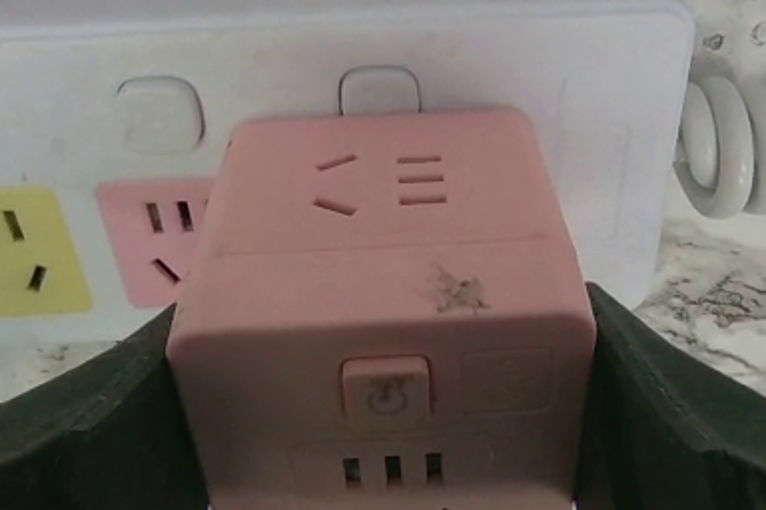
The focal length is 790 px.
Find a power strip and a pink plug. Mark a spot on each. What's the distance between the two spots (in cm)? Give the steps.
Power strip: pixel (14, 144), depth ≈ 15.0 cm
Pink plug: pixel (385, 331), depth ≈ 10.5 cm
Gap in the image plane ≈ 8.0 cm
Depth gap = 15.0 − 10.5 = 4.5 cm
Distance = √(gap in the image plane² + depth gap²) = √(8.0² + 4.5²) = 9.2 cm
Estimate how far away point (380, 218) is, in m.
0.122
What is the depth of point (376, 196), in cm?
12.7
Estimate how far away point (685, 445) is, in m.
0.077
